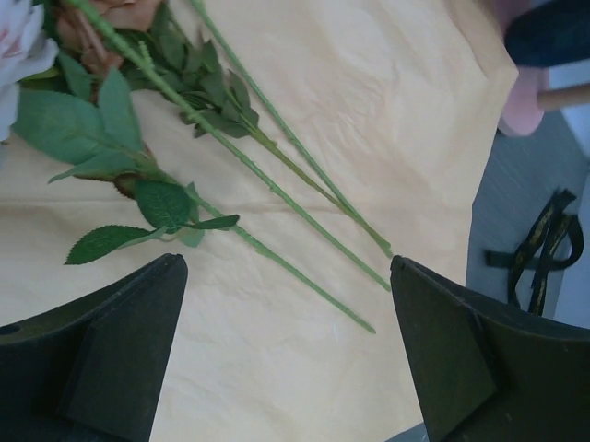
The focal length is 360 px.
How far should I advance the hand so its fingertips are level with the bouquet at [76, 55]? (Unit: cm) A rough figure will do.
11 cm more.
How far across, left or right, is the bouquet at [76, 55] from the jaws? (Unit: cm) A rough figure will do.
Estimate: 11 cm left.
